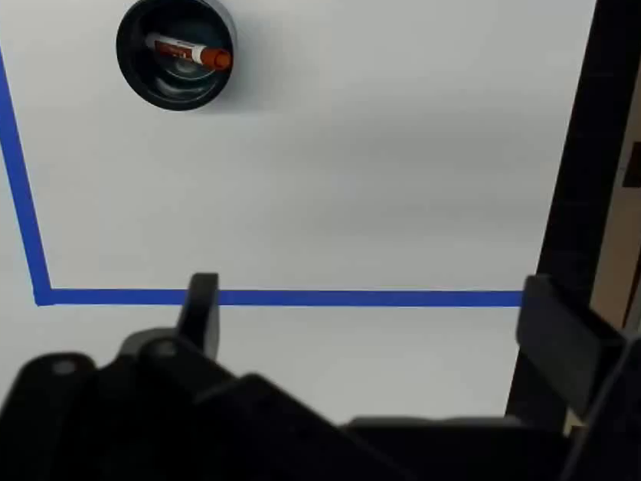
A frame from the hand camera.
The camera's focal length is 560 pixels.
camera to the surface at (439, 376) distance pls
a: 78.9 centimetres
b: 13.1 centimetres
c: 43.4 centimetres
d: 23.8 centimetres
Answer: a
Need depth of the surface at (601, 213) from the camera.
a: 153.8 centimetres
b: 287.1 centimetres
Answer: a
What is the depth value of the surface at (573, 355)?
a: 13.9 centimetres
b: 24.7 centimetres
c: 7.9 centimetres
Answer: a
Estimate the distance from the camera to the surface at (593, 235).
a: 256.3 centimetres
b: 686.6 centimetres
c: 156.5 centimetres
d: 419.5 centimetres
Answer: c
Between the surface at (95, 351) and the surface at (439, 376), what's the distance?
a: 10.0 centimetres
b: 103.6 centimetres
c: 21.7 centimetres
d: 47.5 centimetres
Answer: d
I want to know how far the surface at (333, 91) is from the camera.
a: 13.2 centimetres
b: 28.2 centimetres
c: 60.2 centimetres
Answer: c
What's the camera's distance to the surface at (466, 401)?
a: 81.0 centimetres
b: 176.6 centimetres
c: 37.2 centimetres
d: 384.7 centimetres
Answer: a
